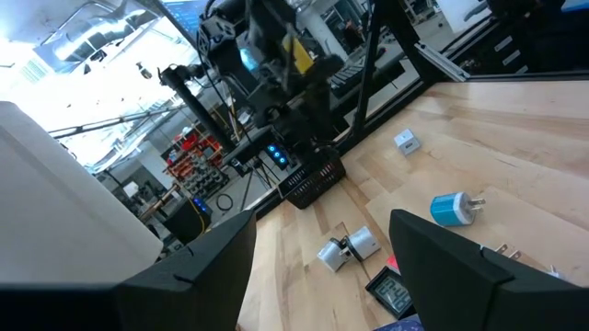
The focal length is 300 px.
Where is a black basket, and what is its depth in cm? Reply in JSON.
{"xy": [317, 175], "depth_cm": 61.6}
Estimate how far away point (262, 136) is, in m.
1.132
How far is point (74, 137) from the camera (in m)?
3.666
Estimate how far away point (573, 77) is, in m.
0.387
